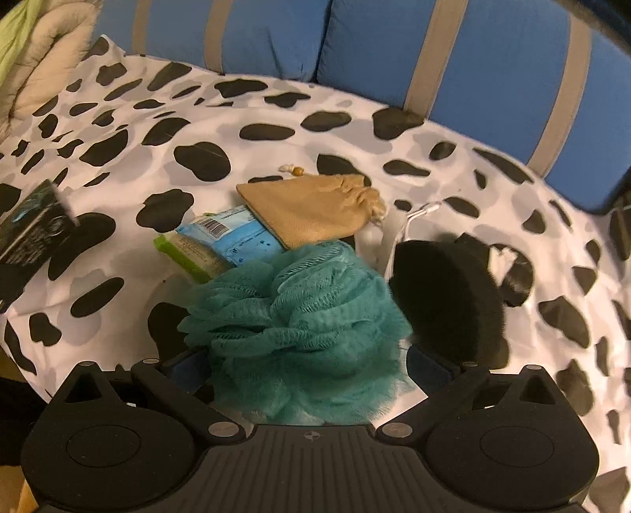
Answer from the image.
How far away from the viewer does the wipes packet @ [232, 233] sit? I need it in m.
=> around 0.22 metres
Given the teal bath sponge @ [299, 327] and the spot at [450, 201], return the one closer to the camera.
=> the teal bath sponge @ [299, 327]
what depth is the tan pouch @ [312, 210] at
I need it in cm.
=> around 25 centimetres
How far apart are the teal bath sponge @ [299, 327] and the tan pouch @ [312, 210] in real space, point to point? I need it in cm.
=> around 16 centimetres
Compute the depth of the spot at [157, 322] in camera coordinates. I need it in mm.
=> around 203 millimetres
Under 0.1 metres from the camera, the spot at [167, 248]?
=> no
